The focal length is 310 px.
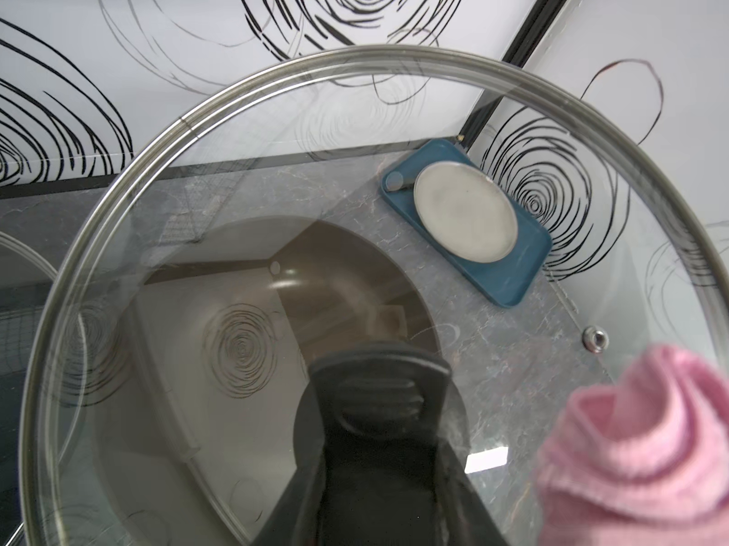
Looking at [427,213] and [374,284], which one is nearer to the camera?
[374,284]

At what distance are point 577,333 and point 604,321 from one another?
7.1 cm

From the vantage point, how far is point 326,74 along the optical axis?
153 mm

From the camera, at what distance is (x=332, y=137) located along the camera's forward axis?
54.8cm

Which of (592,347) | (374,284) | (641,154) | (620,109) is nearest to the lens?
(641,154)

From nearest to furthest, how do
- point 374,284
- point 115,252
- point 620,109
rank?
1. point 115,252
2. point 374,284
3. point 620,109

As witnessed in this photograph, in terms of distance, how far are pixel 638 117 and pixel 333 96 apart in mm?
456

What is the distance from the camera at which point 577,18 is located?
0.466m

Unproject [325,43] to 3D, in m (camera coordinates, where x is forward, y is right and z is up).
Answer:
(0.420, -0.052, 0.291)

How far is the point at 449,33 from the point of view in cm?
47.1

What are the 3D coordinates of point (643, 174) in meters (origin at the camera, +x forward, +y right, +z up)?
(0.131, 0.126, 0.041)

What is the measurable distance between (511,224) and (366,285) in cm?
34.3

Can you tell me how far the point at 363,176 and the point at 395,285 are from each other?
25.2 cm

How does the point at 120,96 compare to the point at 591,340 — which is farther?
the point at 591,340

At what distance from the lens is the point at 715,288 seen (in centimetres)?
12.4

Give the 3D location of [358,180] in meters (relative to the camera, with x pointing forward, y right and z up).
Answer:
(0.531, -0.008, 0.149)

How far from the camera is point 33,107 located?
1.179ft

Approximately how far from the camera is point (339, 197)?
1.656 ft

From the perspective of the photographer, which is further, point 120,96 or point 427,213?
point 427,213

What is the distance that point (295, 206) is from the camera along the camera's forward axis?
475mm

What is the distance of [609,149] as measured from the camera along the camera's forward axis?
134mm

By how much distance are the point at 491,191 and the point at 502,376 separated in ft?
1.058

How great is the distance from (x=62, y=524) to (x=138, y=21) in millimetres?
412
